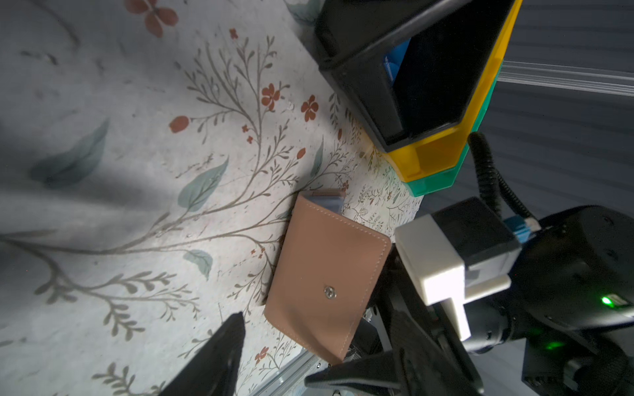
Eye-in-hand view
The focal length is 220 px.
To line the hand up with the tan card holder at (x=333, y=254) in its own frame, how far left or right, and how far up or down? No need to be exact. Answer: 14 mm right, then 21 mm down.
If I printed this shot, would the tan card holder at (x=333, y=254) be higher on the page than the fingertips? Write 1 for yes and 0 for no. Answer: 1.
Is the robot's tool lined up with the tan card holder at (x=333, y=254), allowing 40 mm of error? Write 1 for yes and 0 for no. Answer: 1
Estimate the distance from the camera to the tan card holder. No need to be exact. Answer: 164 mm.
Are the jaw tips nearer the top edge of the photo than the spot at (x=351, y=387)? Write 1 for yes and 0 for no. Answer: 1.
